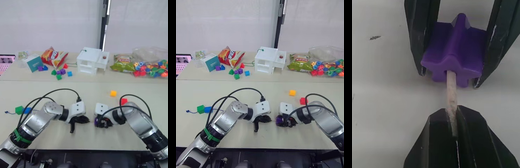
Looking at point (504, 1) and point (505, 110), the one further back is point (505, 110).
Judging by eye, the purple block at (457, 49) is 4.2 inches from the camera.
The nearer to the camera, of point (421, 5) and point (430, 87), is point (421, 5).
Point (425, 67) has a depth from the camera of 4.8 inches.
